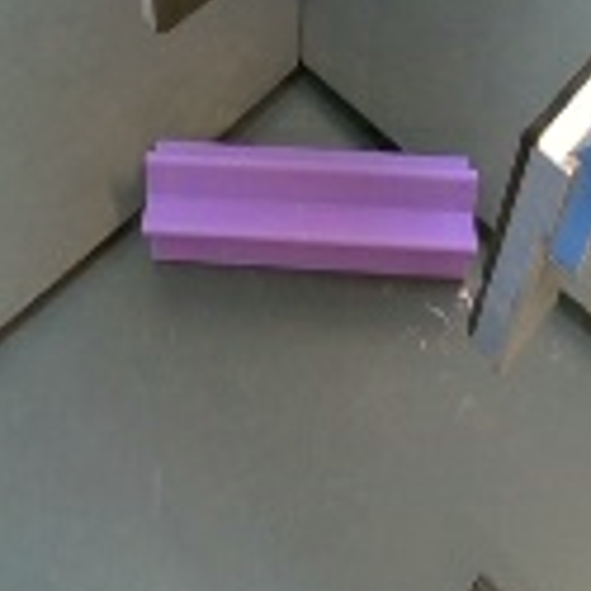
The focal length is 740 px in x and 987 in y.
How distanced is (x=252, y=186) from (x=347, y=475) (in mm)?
105

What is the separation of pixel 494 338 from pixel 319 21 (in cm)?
28.7

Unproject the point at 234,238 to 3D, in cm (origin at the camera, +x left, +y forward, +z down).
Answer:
(2.8, 33.2, -1.9)

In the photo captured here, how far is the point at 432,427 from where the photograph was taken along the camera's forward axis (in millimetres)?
319

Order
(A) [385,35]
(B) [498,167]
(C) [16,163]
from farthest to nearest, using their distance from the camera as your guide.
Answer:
(A) [385,35], (B) [498,167], (C) [16,163]

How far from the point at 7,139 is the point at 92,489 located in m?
0.12

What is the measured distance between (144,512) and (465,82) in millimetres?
212

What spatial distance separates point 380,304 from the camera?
0.35 meters

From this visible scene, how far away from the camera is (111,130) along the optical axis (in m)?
0.35

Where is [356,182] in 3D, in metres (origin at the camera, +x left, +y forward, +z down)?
(-0.028, 0.334, -0.038)

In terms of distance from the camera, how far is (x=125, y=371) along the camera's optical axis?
0.33 m

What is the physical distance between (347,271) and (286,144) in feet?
0.23

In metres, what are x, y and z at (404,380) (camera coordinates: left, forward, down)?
(-0.048, 0.329, 0.028)

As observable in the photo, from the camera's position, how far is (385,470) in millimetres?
310

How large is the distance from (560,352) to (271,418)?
132 mm

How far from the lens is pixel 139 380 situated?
32.8 centimetres

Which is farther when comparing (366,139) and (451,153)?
(366,139)

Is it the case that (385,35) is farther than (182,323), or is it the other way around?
(385,35)

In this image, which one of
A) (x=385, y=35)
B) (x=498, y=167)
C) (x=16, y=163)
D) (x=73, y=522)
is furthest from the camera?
(x=385, y=35)

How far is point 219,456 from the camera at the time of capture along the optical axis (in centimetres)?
31.2

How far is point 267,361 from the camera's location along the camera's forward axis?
1.091ft

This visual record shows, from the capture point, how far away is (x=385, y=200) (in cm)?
33.7

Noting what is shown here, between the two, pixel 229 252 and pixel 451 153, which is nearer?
pixel 229 252
